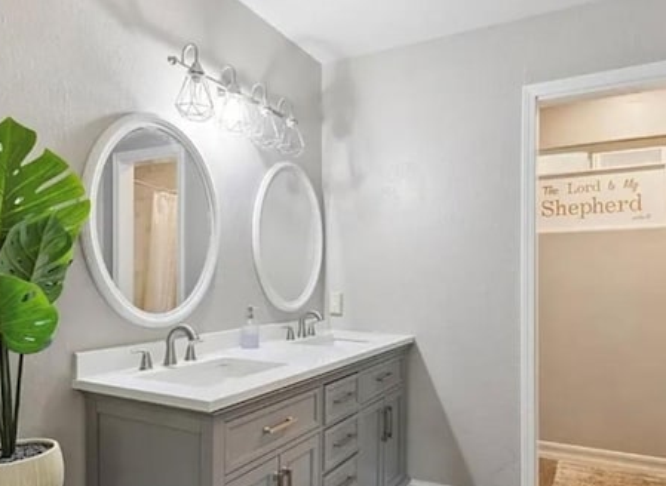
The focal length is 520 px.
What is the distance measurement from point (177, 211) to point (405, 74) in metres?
1.52

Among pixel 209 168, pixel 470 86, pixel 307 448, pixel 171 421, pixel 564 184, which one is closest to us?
pixel 171 421

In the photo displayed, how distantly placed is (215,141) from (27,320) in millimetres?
1315

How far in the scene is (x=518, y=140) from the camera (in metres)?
2.55

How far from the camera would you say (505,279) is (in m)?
2.56

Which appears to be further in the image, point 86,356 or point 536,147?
point 536,147

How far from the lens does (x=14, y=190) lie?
1224 millimetres

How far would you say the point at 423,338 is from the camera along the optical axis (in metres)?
2.75

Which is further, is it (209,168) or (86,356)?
(209,168)

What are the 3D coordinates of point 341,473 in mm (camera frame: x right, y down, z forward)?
(36, 939, 2096)

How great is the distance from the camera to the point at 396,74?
9.51 feet

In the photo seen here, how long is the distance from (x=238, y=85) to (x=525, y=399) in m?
2.01

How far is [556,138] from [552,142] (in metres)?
0.04

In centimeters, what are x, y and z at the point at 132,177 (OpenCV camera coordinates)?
(-74, -24, 193)

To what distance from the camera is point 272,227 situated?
2.68 metres

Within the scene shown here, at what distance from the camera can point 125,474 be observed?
1.59 metres

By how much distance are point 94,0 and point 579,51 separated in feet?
6.89

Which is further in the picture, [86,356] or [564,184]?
[564,184]

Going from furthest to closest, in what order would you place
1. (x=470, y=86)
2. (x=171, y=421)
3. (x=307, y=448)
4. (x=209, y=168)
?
(x=470, y=86)
(x=209, y=168)
(x=307, y=448)
(x=171, y=421)

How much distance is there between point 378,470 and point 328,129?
1.89m

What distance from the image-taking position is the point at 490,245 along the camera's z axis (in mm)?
2599

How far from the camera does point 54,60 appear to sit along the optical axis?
1.65m

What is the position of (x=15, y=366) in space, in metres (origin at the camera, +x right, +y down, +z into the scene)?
(-0.93, 0.36, 1.51)
